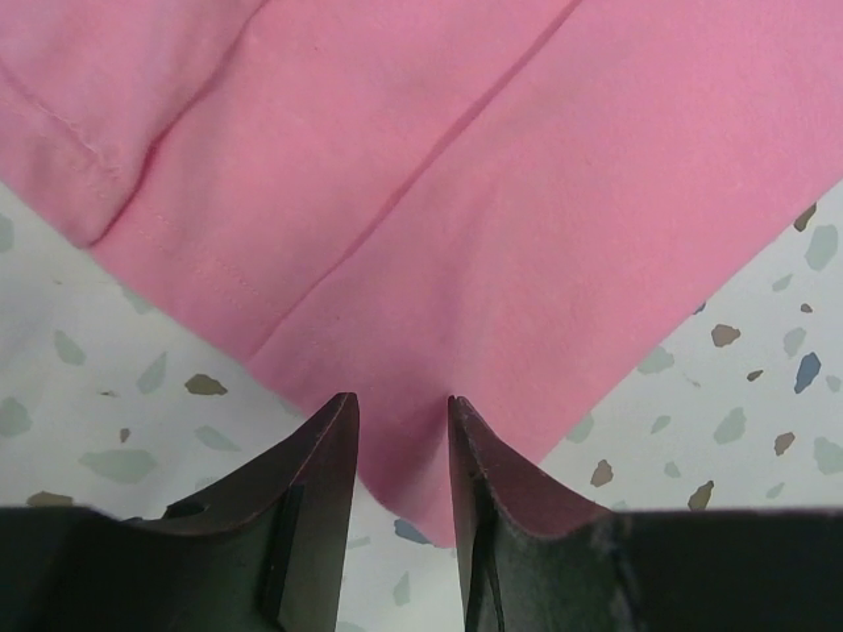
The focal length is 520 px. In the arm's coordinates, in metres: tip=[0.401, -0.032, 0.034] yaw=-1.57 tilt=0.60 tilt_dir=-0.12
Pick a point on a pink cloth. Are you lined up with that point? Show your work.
Pink cloth: pixel (405, 203)
Where the gripper would land if lowered straight down: (399, 381)
Error right in the image ≈ 0.002 m
Error up in the image ≈ 0.057 m
Image right, in the arm's axes = (cos(yaw), sin(yaw)) = (cos(-1.57), sin(-1.57)) = (0.001, -1.000)
Image up, in the arm's axes = (-sin(yaw), cos(yaw)) = (1.000, 0.001)
Move = error right × image right + error up × image up = 0.002 × (0.001, -1.000) + 0.057 × (1.000, 0.001) = (0.057, -0.002) m
Goal = tip + move = (0.401, -0.032) + (0.057, -0.002) = (0.458, -0.034) m
Length of the move = √(0.057² + (-0.002)²) = 0.057 m
Lined up (within 0.02 m)? 0.057 ≥ 0.02, so no
